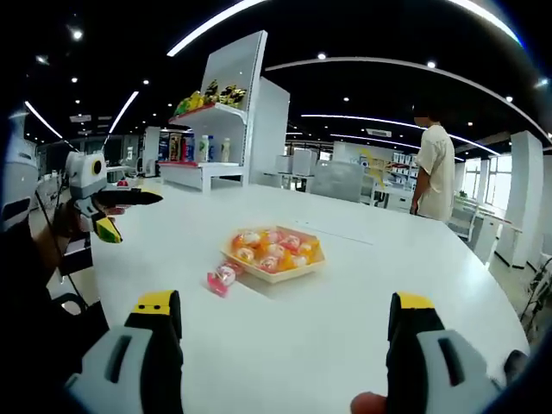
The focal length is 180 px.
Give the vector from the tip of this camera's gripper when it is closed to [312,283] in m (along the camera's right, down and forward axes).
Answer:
(0.041, 0.080, 0.178)

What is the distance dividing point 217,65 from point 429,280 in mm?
1966

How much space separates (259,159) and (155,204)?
2.46 meters

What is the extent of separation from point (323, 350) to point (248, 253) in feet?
0.74

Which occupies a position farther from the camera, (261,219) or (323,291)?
(261,219)

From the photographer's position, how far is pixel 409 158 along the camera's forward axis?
481.6cm

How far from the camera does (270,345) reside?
0.17m

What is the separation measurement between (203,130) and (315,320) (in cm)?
151.9

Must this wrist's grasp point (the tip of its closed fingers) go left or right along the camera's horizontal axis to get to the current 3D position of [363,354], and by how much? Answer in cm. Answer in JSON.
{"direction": "right", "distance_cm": 8.6}

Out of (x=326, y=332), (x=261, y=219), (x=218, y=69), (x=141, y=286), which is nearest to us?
(x=326, y=332)

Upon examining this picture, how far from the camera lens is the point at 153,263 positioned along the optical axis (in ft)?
0.94

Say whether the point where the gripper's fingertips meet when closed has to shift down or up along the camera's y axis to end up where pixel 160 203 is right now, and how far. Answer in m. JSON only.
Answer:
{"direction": "up", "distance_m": 0.074}

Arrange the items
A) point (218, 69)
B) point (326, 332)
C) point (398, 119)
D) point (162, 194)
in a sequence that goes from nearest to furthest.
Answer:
point (326, 332), point (162, 194), point (218, 69), point (398, 119)

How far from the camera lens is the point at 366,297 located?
26.2 cm

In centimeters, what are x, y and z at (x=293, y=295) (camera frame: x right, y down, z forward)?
(1.6, 14.1, 27.1)

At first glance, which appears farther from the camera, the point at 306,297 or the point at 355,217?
the point at 355,217

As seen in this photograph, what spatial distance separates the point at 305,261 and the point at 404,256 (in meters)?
0.31

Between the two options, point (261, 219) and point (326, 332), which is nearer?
point (326, 332)

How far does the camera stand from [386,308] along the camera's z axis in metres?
0.23

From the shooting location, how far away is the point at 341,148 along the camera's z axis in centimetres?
511.7

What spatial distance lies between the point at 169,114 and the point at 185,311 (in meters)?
6.62

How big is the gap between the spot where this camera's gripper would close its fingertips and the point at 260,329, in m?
0.13

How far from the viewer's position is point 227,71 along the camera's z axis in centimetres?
116.0

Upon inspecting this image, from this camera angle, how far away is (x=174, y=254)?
0.34m

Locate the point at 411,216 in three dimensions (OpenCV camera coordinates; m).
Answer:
(0.753, 0.046, 0.877)

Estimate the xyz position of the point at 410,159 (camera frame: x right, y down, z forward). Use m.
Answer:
(4.211, -1.594, 4.797)

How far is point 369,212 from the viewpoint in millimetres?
854
